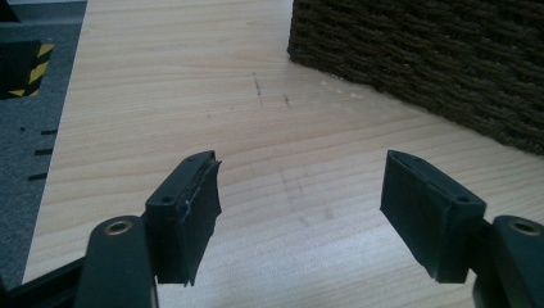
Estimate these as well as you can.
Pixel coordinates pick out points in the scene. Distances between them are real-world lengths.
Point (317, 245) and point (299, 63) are 6.6 inches apart.
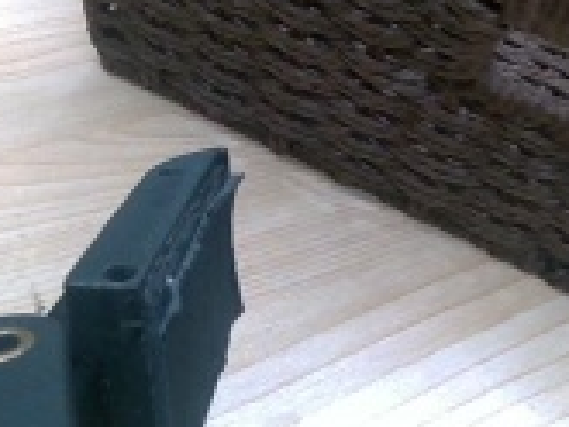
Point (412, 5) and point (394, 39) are 0.5 inches apart.
